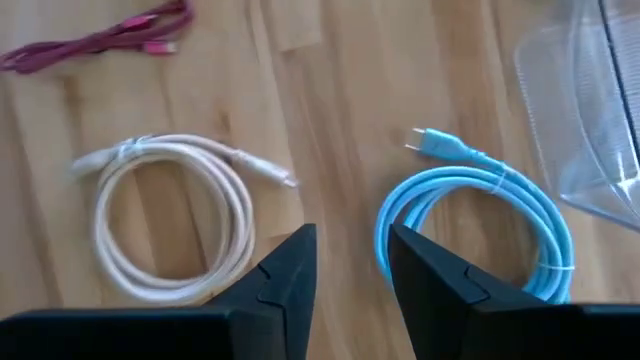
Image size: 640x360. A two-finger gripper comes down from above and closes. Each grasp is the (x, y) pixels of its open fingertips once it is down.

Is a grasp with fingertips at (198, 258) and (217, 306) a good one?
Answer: Yes

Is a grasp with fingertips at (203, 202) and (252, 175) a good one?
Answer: Yes

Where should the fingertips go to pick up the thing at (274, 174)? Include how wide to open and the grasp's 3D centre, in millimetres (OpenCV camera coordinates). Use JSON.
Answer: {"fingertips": [[156, 120], [177, 177]], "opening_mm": 50, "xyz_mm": [-132, -27, 266]}

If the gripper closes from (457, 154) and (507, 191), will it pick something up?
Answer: No

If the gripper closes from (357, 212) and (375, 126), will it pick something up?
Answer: No

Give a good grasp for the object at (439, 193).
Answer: [[474, 205], [485, 139]]

